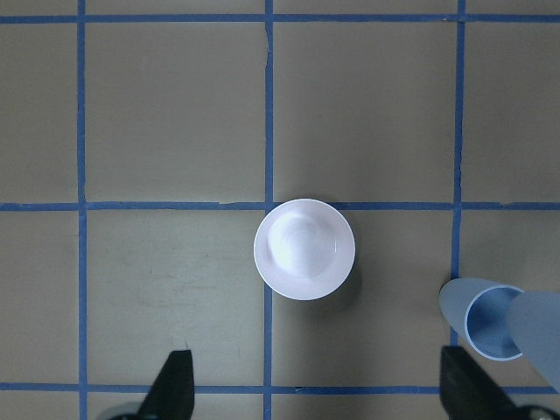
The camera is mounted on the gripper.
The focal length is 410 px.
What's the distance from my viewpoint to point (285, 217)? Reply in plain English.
Estimated at 51 cm.
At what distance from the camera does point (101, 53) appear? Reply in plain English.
52 cm from the camera.
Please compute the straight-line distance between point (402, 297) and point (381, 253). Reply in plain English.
roughly 6 cm
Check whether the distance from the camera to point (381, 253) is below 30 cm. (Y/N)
N.
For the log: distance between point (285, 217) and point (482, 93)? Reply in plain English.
Looks like 30 cm.
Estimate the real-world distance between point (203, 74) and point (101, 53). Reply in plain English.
It comes to 13 cm.
